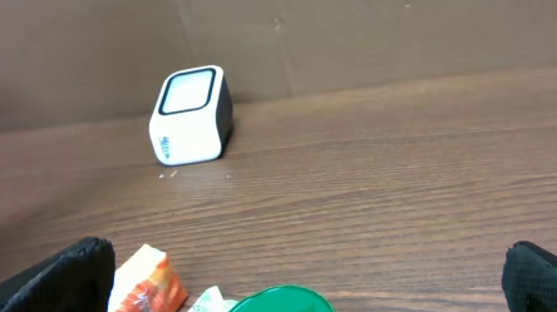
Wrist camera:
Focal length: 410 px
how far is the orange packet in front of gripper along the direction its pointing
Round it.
Around 5 inches forward.
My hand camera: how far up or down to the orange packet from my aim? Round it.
Around 7 inches down, I think.
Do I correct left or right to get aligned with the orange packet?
The orange packet? left.
